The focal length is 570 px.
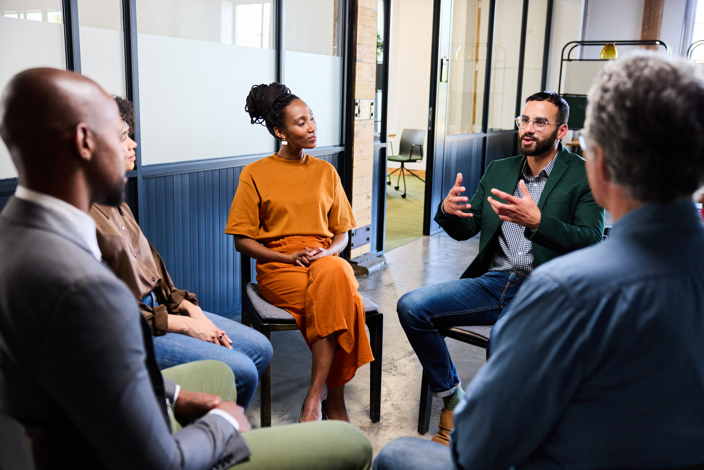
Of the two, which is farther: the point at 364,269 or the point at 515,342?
the point at 364,269

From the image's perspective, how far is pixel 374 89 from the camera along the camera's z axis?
4055 millimetres

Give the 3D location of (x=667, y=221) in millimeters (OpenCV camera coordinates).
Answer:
(416, -17, 755)

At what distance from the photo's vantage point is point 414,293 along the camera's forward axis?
210 cm

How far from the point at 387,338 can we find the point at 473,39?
150 inches

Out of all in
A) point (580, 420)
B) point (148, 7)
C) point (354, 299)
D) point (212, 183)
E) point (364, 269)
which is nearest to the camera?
point (580, 420)

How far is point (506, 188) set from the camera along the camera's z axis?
89.0 inches

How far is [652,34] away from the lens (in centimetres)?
786

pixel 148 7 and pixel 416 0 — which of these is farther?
pixel 416 0

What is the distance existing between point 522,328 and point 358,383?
180cm

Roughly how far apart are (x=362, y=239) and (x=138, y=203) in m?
1.96

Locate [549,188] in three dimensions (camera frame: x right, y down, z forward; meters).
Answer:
(0.74, -0.17, 2.14)

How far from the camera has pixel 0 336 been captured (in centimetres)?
79

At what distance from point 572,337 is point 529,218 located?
3.89 feet

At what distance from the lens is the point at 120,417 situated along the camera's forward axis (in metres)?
0.78

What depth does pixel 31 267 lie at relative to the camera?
0.76 m

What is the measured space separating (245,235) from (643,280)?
1.72 metres

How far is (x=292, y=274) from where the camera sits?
2.15 m

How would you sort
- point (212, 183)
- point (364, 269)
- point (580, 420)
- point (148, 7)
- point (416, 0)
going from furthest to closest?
point (416, 0), point (364, 269), point (212, 183), point (148, 7), point (580, 420)

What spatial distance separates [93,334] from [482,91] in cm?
572

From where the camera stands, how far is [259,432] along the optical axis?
1.09 meters

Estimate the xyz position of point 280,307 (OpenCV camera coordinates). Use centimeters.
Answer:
(-27, 27, 212)
